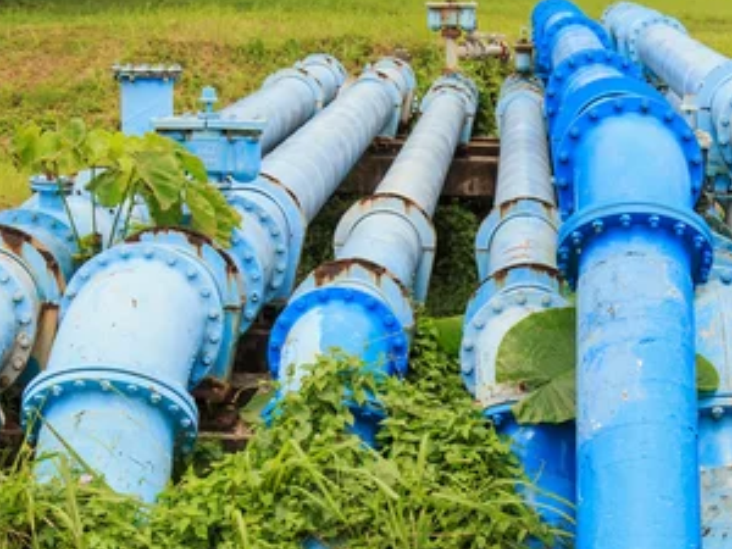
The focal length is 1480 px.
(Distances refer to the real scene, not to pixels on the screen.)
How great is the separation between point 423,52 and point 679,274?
14811 mm

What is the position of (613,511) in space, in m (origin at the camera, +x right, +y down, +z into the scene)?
(0.77, 0.74, 4.55)

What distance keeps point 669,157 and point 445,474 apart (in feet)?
4.81

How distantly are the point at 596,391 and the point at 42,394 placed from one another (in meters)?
2.11

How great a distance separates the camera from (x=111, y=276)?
607cm

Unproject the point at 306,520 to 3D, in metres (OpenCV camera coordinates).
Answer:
(-0.21, 0.85, 5.08)

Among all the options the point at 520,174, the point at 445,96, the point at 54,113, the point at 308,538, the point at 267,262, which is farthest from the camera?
the point at 54,113

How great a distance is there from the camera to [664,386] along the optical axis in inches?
187

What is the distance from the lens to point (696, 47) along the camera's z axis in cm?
1040

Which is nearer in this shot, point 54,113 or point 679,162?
point 679,162

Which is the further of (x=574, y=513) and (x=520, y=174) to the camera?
(x=520, y=174)

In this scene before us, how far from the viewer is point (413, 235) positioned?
8.14 metres

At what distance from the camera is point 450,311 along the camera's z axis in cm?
1257

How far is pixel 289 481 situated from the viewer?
206 inches

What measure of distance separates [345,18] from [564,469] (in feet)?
58.2

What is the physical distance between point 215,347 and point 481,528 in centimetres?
176

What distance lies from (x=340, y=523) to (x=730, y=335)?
1894 millimetres

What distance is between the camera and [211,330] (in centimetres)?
631

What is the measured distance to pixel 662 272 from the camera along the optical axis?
508 cm

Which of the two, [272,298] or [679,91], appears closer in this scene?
[272,298]

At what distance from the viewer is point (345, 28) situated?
2102cm

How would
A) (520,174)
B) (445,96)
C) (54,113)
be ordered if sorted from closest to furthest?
(520,174) < (445,96) < (54,113)

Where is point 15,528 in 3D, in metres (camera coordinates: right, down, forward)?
(-1.19, 0.86, 5.10)
